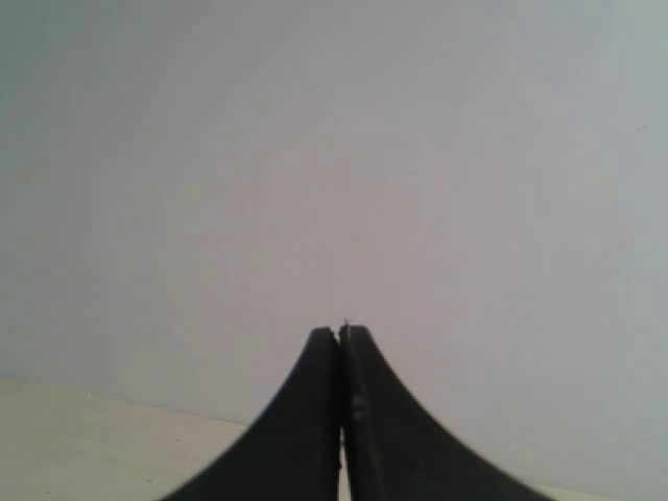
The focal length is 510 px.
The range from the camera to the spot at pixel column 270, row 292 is 65.5 cm.
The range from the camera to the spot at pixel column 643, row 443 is 74.8 cm.
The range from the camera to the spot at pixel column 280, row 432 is 7.5 cm.
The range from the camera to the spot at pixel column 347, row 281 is 66.4 cm.
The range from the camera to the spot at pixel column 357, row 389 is 8.8 cm.
